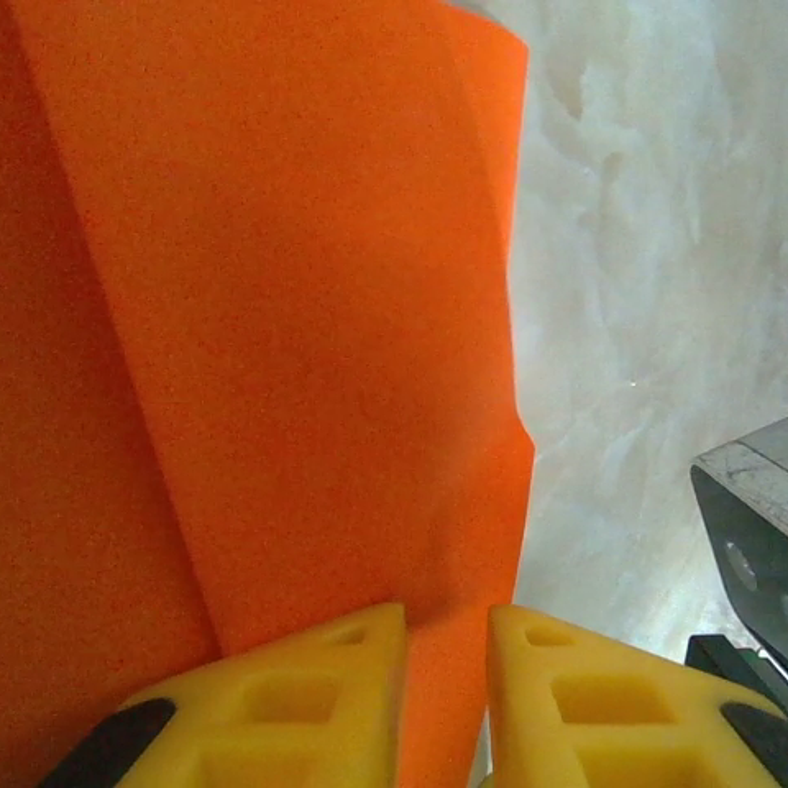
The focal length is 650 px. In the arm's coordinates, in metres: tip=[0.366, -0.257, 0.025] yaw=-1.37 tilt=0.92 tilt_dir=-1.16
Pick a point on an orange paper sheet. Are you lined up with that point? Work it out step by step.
Orange paper sheet: pixel (289, 171)
Where the gripper would land if it went straight down: (418, 621)
Offset right in the image ≈ -0.017 m
Offset up in the image ≈ 0.063 m
Image right, in the arm's axes = (cos(yaw), sin(yaw)) = (cos(-1.37), sin(-1.37)) = (0.199, -0.980)
Image up, in the arm's axes = (-sin(yaw), cos(yaw)) = (0.980, 0.199)
Move = offset right * image right + offset up * image up = -0.017 * (0.199, -0.980) + 0.063 * (0.980, 0.199) = (0.058, 0.029) m
Goal = tip + move = (0.366, -0.257) + (0.058, 0.029) = (0.424, -0.228) m
Length of the move = sqrt(0.058^2 + 0.029^2) = 0.065 m
Lined up (within 0.02 m)? 0.065 >= 0.02, so no
